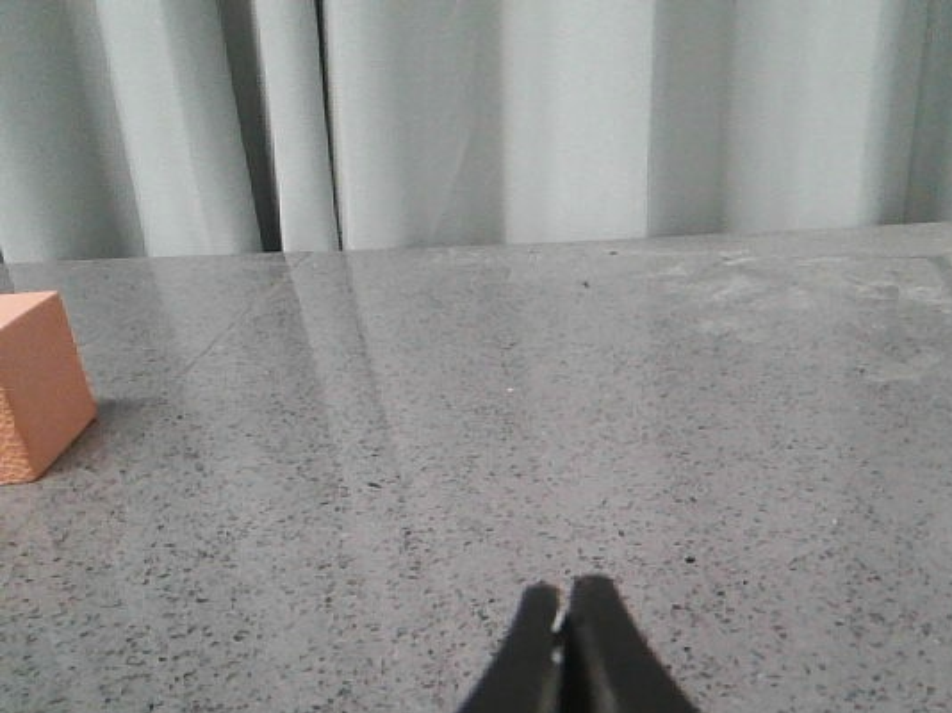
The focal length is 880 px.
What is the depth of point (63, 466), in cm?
36.0
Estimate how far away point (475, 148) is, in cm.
63.6
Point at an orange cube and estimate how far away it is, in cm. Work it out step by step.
Location: (45, 396)
Opposite edges: (48, 293), (48, 467)
Size in pixels = 467 - 293 = 174 px
True size ≈ 7.2 cm
Distance from the camera = focal length · true size / size in pixels = 880 · 7.2 / 174 = 36.4 cm
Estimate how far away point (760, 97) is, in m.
0.622
